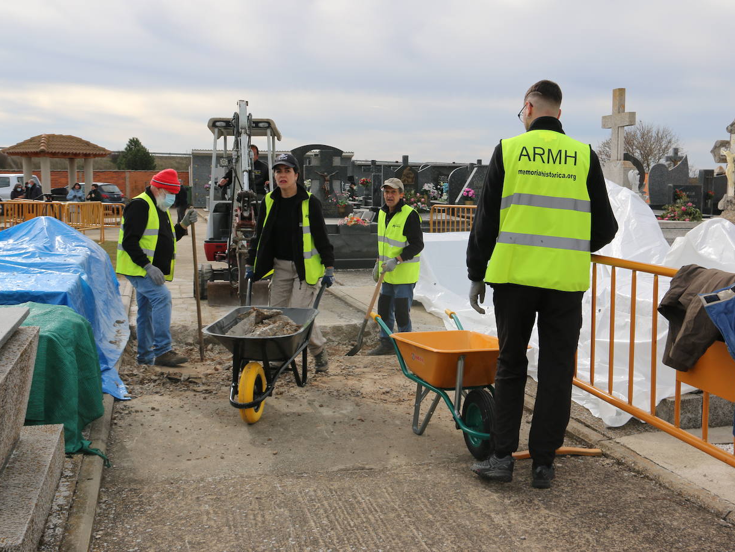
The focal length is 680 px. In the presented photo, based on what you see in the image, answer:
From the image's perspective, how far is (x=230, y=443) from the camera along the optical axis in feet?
13.4

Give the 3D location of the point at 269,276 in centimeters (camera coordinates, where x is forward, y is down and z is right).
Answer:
(619, 0, -89)

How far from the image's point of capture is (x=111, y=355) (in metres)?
5.59

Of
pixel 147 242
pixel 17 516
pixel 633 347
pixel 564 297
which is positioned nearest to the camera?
pixel 17 516

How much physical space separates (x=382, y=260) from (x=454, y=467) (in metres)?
2.94

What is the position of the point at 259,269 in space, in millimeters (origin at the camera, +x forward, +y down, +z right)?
(5507, -56, -869)

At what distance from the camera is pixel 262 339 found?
4223 millimetres

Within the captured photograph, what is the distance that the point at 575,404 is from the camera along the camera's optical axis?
15.8ft

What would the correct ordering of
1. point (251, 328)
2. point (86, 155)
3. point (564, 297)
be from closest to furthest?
1. point (564, 297)
2. point (251, 328)
3. point (86, 155)

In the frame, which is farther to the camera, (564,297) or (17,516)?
(564,297)

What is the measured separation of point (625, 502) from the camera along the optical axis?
335 centimetres

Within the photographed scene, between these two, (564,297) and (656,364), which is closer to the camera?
(564,297)

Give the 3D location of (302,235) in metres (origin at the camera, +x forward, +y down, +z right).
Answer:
(5.47, -0.33, -0.52)

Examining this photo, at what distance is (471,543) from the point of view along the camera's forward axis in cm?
292

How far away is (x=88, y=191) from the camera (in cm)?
2892

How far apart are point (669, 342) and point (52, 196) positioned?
27.1 metres

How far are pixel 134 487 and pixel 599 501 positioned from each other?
7.61 ft

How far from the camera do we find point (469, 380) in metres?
3.80

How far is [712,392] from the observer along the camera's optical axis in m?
3.24

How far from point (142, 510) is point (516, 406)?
1887 mm

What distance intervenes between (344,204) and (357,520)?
1501cm

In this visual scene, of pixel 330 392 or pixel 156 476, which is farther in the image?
pixel 330 392

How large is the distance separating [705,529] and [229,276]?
7330mm
